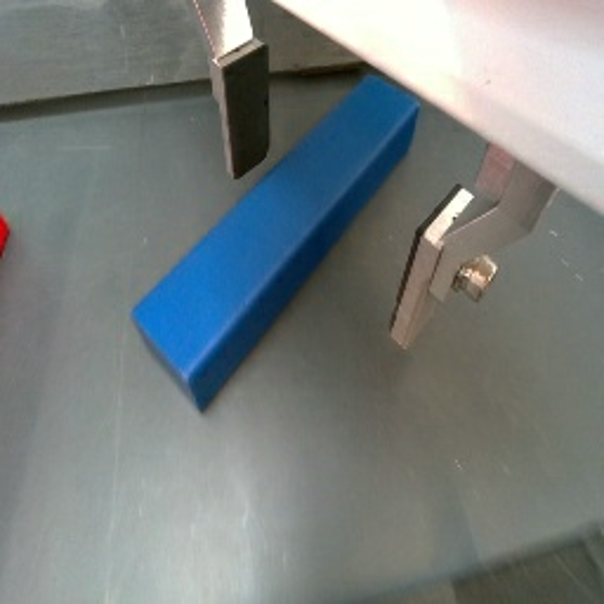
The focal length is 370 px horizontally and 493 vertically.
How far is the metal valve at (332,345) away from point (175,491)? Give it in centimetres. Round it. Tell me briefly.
The camera can't see the metal valve from here.
Say whether point (546,116) sits closer to the lens than the grey floor at (355,499) does.
yep
